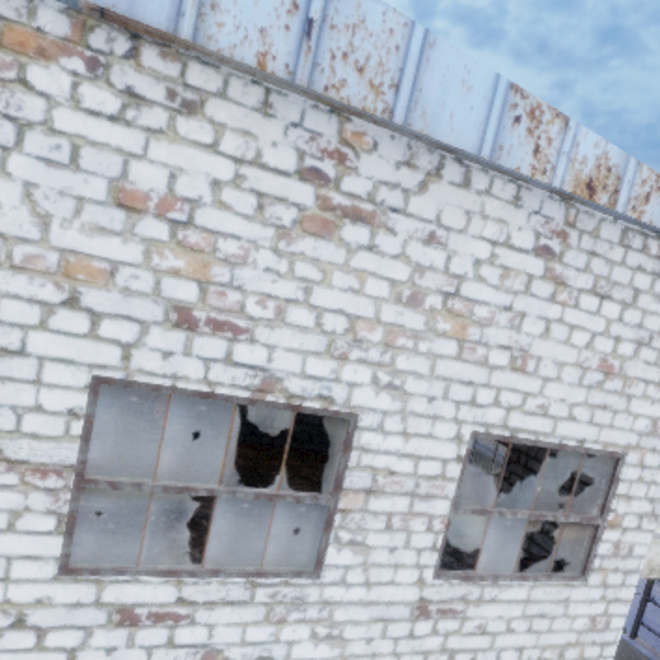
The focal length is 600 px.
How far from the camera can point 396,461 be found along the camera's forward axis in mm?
7182

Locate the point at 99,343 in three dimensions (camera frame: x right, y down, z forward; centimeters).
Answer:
(-218, 16, 588)

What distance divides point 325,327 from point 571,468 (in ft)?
21.2

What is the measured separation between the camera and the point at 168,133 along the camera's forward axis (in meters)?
5.86

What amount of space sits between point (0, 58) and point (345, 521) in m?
5.64

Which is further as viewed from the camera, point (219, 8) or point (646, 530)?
point (646, 530)

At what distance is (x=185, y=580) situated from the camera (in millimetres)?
6466

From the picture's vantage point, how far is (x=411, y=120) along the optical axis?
634 cm

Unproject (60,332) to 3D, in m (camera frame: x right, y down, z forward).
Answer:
(-2.49, 0.05, 5.75)

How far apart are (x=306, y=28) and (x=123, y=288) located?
2.96 meters

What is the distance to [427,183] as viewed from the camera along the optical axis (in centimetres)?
683

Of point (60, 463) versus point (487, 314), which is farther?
point (487, 314)

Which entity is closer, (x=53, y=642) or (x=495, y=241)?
(x=53, y=642)

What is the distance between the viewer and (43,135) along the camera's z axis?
5.52m

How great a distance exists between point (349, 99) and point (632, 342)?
206 inches

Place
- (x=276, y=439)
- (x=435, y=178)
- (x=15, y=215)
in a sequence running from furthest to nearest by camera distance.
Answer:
(x=276, y=439) → (x=435, y=178) → (x=15, y=215)

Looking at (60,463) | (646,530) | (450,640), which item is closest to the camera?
(60,463)

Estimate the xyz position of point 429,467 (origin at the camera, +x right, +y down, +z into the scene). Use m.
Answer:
(1.28, 1.75, 7.36)

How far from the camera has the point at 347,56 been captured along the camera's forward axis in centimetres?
603

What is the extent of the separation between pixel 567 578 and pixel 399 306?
5.18 meters

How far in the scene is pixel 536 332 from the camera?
301 inches

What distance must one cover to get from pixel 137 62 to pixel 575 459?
9.14 metres

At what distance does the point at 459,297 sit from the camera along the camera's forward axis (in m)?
7.17
